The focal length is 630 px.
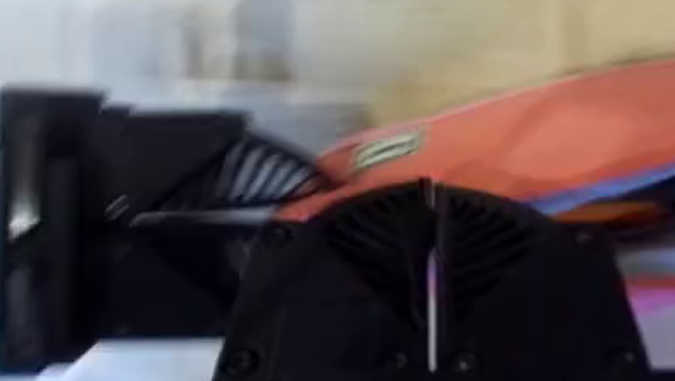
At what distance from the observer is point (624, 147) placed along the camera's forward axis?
21.1 centimetres

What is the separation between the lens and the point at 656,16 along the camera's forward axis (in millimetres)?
274

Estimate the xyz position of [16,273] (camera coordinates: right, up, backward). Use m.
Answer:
(-0.107, -0.027, -0.234)

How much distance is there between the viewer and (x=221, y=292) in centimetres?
24.6

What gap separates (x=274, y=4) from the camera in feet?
1.188

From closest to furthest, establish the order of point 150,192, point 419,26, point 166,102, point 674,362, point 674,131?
point 674,131 < point 150,192 < point 674,362 < point 419,26 < point 166,102

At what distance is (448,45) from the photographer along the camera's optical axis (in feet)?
1.048

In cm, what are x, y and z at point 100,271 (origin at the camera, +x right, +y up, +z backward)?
(-8.4, -2.8, -24.4)

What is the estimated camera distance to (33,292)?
235 millimetres

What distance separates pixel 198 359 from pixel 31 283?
0.183m

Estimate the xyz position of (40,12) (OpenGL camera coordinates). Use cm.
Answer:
(-19.3, 11.8, -43.8)

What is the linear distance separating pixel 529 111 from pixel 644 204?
0.061 m

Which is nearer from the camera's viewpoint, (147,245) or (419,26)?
(147,245)

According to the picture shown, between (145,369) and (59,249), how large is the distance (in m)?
0.209

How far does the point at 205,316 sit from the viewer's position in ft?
0.806

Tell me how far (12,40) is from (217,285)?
11.78 inches

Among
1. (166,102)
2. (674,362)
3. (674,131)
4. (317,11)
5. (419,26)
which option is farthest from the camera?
(166,102)

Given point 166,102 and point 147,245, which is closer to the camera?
point 147,245

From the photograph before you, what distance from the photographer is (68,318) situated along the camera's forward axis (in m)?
0.237

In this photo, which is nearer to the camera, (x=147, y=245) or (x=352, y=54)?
(x=147, y=245)

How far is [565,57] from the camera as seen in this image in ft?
0.965

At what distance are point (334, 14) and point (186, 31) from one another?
0.322 ft

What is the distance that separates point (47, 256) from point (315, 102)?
0.166m
